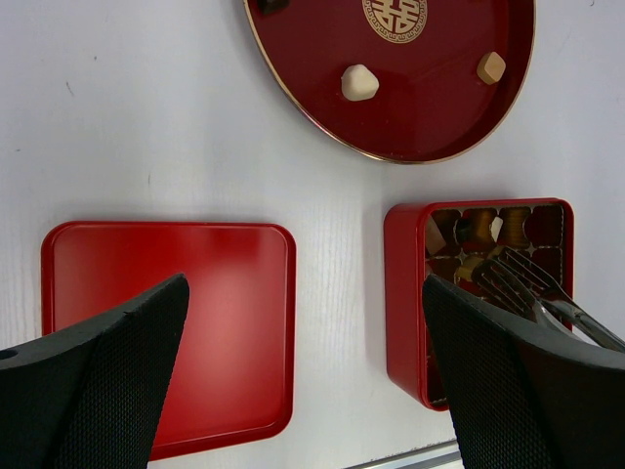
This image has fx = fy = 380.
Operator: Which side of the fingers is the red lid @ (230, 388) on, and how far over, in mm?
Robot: 66 millimetres left, more or less.
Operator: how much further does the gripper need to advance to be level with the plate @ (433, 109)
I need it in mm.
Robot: It's 252 millimetres.
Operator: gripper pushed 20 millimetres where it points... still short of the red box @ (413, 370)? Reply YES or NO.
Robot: YES
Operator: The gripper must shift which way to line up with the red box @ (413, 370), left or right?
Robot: I'd say right.
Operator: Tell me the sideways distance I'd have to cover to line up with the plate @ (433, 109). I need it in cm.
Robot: Looks like 12.2 centimetres right.
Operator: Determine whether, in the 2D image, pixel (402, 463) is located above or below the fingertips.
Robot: In the 2D image, pixel (402, 463) is below the fingertips.
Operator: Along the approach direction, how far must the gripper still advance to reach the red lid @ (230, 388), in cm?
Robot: Roughly 2.7 centimetres.
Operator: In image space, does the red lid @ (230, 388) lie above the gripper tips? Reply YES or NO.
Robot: NO.
